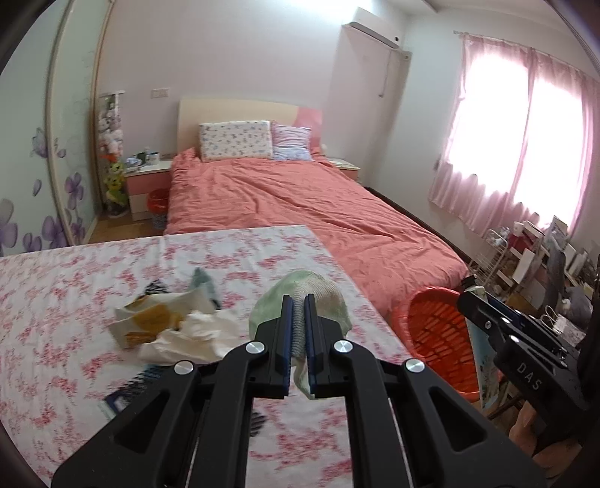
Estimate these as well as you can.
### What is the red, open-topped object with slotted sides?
It is a plastic basket.

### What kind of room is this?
It is a bedroom.

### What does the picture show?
A black two-fingered gripper holds a pale green and white cloth over a floral-patterned surface with a pile of fabric items, with a coral-covered bed and a curtained window behind.

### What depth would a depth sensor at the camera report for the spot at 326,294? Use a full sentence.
The z-distance from the camera to the spot at 326,294 is 0.12 meters.

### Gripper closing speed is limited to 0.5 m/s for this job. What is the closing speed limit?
0.5 m/s

